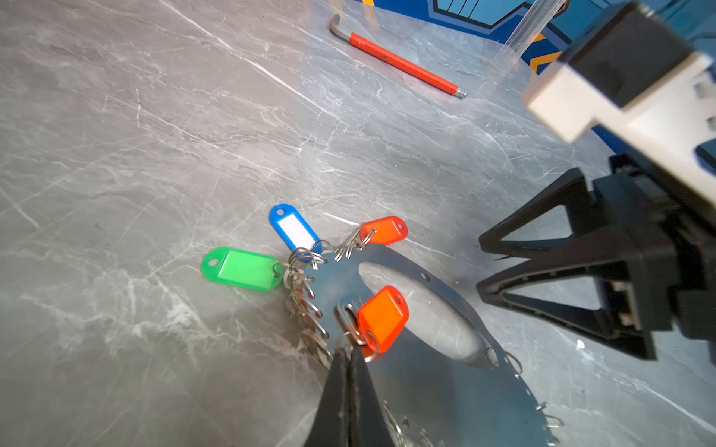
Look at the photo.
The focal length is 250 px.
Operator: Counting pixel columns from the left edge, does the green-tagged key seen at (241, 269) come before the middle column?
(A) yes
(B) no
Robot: A
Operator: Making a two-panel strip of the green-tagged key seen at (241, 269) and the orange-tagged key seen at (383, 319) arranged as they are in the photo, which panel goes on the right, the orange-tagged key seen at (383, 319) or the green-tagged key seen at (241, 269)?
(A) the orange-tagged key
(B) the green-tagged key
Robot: A
